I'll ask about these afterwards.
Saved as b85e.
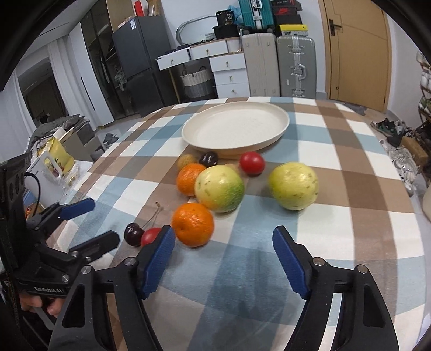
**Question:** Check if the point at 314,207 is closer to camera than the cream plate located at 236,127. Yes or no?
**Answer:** Yes.

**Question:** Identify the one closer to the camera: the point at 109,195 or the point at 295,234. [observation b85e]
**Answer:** The point at 295,234.

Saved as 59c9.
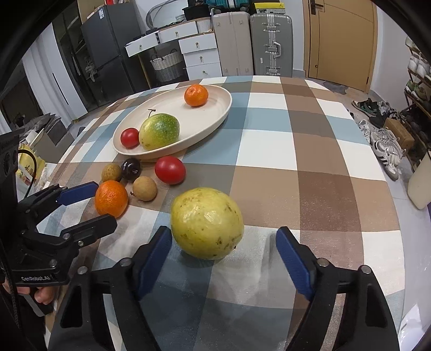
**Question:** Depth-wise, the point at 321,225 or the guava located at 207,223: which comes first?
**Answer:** The guava located at 207,223.

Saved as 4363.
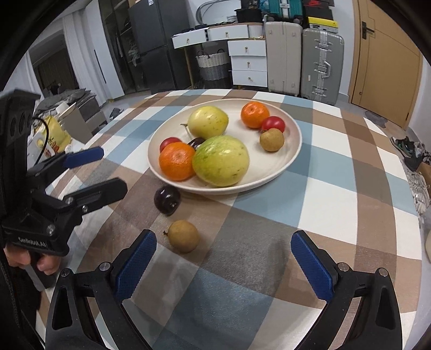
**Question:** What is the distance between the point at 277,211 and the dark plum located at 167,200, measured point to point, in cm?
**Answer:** About 11.5 cm.

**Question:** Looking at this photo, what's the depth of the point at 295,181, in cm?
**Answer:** About 18.6 cm.

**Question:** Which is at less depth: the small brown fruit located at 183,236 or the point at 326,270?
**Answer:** The point at 326,270.

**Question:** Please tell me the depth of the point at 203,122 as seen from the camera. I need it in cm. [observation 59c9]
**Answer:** About 25.3 cm.

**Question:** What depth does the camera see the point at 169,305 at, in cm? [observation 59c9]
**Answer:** About 11.4 cm.

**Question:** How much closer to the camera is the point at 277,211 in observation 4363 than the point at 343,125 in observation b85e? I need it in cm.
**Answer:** 13.2 cm.

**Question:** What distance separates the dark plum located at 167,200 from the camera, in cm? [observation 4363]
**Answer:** About 16.6 cm.

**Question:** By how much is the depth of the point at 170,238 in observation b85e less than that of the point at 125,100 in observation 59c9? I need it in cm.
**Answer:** 34.7 cm.

